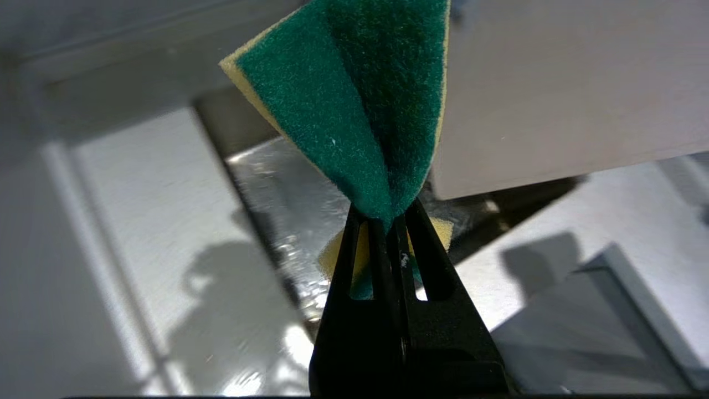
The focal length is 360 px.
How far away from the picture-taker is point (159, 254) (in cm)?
47.2

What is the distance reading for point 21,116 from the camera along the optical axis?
19.12 inches

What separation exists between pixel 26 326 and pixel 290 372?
29.3 cm

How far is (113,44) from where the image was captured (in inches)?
20.08

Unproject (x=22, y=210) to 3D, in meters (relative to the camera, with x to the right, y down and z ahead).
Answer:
(-0.424, 0.006, 0.453)

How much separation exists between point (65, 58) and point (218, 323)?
0.421 meters

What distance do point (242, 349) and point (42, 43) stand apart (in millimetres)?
471

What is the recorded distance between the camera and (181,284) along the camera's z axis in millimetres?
465

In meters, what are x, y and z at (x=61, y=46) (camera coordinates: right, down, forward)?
(-0.395, -0.214, 0.478)

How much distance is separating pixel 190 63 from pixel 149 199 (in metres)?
0.227

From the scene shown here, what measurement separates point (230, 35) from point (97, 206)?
33.0 cm

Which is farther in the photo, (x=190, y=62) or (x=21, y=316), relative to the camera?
(x=190, y=62)

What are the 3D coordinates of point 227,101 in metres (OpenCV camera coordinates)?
(-0.208, -0.170, 0.584)

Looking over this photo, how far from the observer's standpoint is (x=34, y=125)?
0.486 metres

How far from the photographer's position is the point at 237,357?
0.441m

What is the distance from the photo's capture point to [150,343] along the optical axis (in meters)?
0.439

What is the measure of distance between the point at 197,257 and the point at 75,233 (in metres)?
0.157

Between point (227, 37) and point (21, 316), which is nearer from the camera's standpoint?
point (21, 316)

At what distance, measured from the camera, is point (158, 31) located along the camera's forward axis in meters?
0.532

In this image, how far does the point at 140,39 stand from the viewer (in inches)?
20.76
